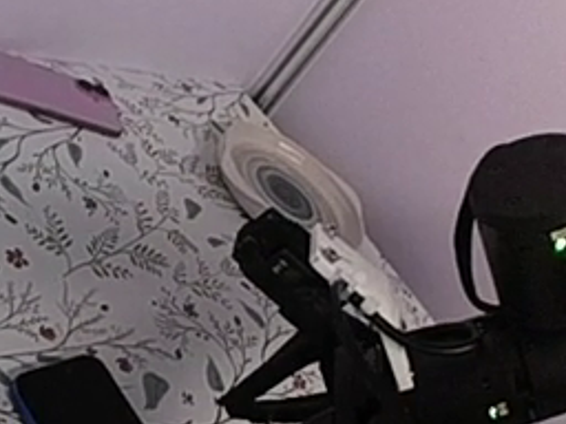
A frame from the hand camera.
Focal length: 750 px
**Question:** I need to know: is the surface at <352, 341> nearer the camera than the surface at <562, 197> is?
**Answer:** no

**Question:** Find the depth of the surface at <281, 288>. Use a full sentence.
**Answer:** In camera coordinates, the surface at <281, 288> has a depth of 309 mm.

**Question:** What's the distance between the surface at <281, 288> and the surface at <562, 197>? Use a full sentence.
**Answer:** A straight line from the surface at <281, 288> to the surface at <562, 197> would be 118 mm long.

**Question:** Find out if the surface at <533, 369> is farther than 200 mm from the camera
**Answer:** yes

**Question:** Tell me how far it is between the surface at <140, 378> and the surface at <231, 319>. Use a full sentence.
**Answer:** The straight-line distance between the surface at <140, 378> and the surface at <231, 319> is 126 mm.

**Question:** How much extra depth does the surface at <231, 319> have over the surface at <140, 378>? Use a full sentence.
**Answer:** Depth-wise, the surface at <231, 319> exceeds the surface at <140, 378> by 113 mm.

